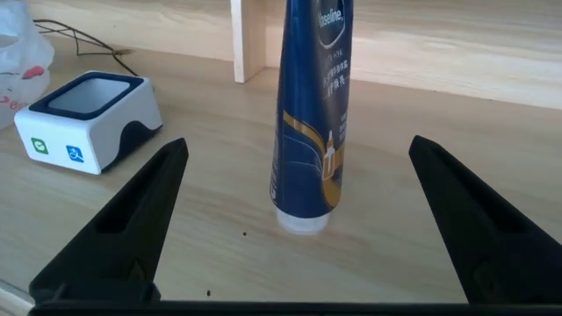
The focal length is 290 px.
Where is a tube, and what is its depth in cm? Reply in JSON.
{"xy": [309, 114], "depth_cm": 15.9}
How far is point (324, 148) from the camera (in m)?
0.18
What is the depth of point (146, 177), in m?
0.09
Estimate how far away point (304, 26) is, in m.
0.13
